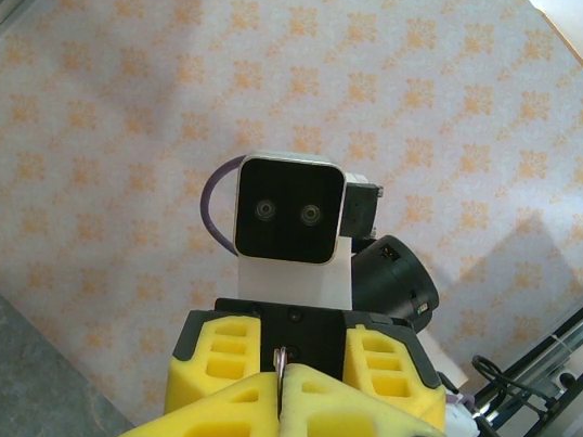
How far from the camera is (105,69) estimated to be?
2.280 feet

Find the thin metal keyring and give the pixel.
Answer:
(281, 359)

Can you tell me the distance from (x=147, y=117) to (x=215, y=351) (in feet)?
2.109

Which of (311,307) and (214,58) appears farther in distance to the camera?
(214,58)

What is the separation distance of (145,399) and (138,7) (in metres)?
0.663

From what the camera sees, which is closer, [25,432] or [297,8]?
[25,432]

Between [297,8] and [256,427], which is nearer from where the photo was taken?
[256,427]

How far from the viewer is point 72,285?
717 millimetres

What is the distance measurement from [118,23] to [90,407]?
0.608m

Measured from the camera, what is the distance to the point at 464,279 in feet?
2.409

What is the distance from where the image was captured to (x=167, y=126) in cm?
70.5

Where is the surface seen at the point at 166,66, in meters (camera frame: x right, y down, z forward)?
(-0.205, -0.248, 0.698)

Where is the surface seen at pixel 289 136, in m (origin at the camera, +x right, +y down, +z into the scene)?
(-0.003, -0.136, 0.712)

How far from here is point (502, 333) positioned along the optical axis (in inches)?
29.27

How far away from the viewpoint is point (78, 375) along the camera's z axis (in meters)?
0.660

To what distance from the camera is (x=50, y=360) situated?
2.079 ft

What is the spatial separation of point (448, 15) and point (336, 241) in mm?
673

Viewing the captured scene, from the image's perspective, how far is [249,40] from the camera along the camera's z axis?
0.700 m
